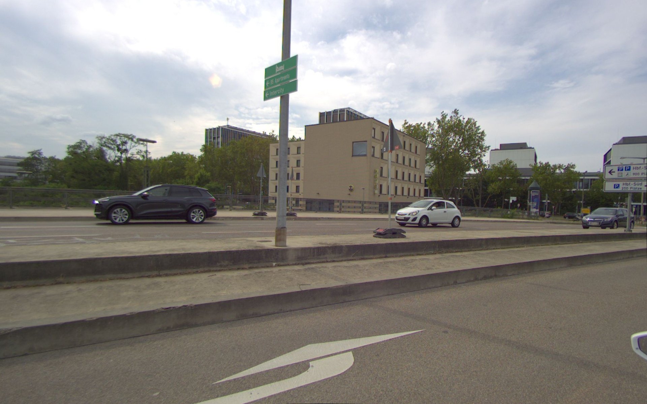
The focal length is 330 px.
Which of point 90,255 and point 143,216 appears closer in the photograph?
point 90,255

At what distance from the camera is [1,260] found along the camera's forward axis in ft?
14.9

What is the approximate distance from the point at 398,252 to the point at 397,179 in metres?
54.3

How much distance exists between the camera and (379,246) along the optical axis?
290 inches

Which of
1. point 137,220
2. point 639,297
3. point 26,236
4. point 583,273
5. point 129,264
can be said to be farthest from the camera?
point 137,220

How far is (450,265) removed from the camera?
22.2 ft

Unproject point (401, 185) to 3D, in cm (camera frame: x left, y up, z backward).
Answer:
(-1423, 348, -6240)

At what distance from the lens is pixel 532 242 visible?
1021 cm

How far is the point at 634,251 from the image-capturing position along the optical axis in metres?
11.2

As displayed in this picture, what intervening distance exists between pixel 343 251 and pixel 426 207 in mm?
11603

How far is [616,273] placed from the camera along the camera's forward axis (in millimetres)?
7543

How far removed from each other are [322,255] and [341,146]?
47.7 meters

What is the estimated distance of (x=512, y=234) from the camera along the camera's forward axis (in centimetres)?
1002

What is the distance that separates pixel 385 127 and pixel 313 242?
3760 millimetres

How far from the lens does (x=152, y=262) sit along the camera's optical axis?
198 inches

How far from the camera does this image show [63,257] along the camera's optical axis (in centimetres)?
476

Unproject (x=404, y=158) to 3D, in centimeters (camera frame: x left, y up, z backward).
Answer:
(-1487, 845, -6282)

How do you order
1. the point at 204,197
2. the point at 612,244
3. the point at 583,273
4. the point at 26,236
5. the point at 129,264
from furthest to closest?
the point at 204,197 > the point at 612,244 > the point at 26,236 > the point at 583,273 > the point at 129,264

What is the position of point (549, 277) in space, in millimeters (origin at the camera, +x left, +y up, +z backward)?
(-4672, -1476, -6932)

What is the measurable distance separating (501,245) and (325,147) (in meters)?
47.1

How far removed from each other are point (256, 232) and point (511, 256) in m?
7.41

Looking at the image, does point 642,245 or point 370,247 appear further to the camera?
point 642,245

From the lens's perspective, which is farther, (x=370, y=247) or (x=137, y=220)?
(x=137, y=220)
